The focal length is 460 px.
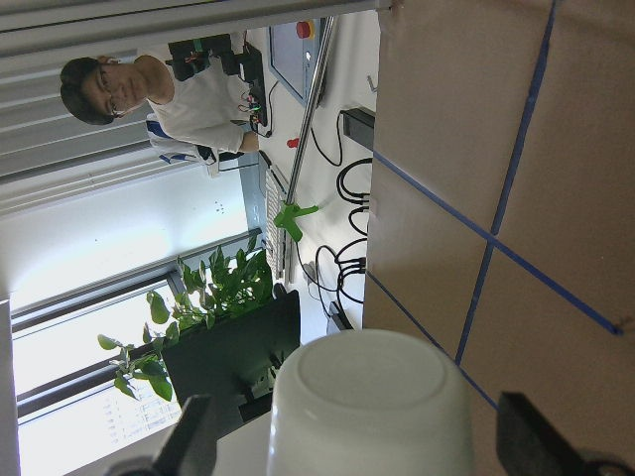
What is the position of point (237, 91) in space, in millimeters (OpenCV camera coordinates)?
(-263, -471, 1484)

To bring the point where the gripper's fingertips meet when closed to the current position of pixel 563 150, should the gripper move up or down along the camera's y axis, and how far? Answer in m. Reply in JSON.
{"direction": "up", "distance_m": 0.137}

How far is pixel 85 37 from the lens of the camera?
400mm

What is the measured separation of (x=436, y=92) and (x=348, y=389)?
0.465m

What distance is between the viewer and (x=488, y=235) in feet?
1.750

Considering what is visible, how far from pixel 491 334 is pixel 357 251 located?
406 millimetres

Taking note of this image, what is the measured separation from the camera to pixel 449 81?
0.509 meters

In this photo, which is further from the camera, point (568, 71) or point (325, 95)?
point (325, 95)

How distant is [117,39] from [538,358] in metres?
0.547

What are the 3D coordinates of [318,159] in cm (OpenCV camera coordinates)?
(-0.1, -17.7, 103.2)

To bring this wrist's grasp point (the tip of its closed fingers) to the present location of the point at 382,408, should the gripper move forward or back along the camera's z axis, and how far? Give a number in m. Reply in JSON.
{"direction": "back", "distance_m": 0.027}

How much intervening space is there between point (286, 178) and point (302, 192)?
0.096 meters

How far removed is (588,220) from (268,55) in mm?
820

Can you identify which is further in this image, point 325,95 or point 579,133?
point 325,95

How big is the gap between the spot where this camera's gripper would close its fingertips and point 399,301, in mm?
627

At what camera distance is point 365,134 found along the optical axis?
0.782 metres

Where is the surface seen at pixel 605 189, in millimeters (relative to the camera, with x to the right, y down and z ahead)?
(243, -41, 390)

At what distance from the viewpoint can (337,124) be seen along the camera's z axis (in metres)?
0.902

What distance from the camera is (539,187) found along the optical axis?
1.477ft

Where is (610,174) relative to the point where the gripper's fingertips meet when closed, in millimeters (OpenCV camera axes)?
(230, -111, 221)

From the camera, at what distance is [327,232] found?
112.1 cm

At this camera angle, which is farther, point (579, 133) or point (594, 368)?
point (594, 368)

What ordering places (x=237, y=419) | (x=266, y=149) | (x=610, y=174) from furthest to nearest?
(x=266, y=149), (x=237, y=419), (x=610, y=174)

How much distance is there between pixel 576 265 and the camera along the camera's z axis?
1.442 ft

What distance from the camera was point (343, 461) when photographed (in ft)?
0.418

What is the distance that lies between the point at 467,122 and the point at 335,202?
540 millimetres

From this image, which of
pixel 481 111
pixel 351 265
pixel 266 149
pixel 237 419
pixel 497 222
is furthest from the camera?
pixel 266 149
